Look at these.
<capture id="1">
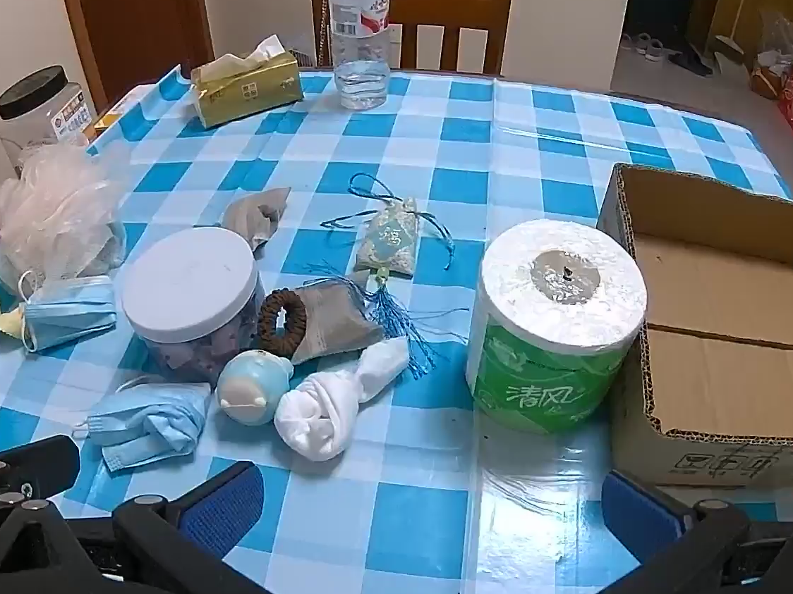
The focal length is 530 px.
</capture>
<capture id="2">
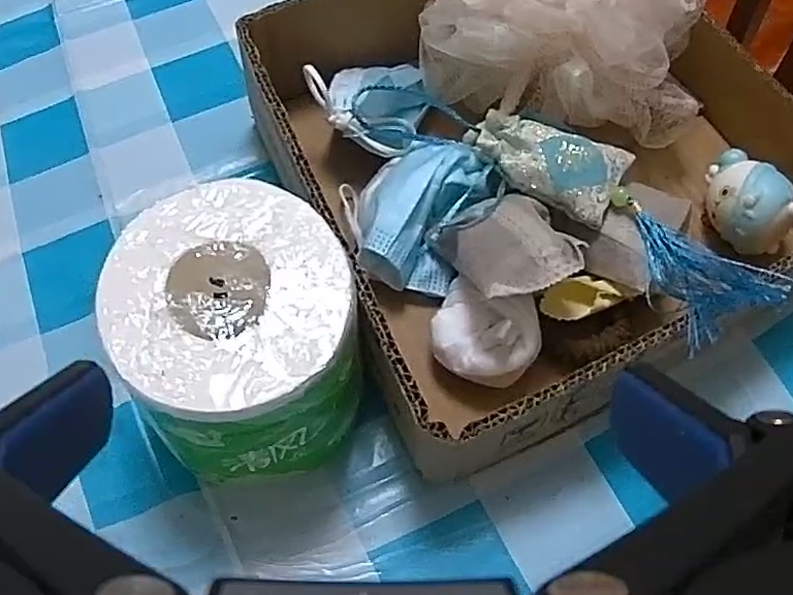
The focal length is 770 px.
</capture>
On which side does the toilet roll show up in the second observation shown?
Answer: left
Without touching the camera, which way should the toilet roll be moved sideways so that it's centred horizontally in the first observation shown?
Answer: left
